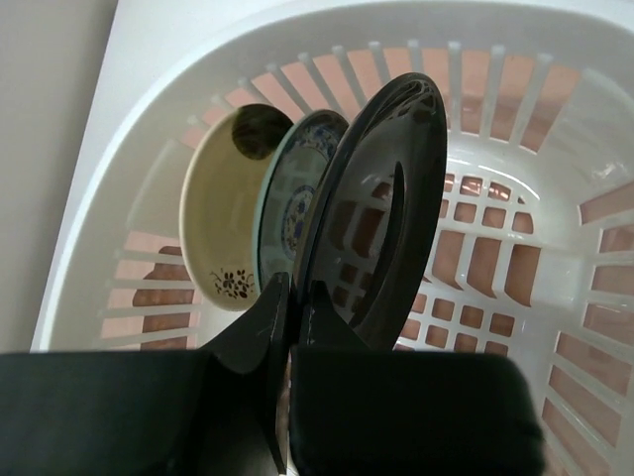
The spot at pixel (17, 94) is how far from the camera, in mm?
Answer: 444 millimetres
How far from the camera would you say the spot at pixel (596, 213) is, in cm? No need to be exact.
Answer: 24 centimetres
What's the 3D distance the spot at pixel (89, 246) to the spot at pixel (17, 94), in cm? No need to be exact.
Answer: 32 centimetres
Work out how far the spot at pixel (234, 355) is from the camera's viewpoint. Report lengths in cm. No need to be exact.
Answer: 7 centimetres
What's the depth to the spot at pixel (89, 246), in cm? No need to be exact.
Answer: 26 centimetres
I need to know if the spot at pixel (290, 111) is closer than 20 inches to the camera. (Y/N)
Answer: Y
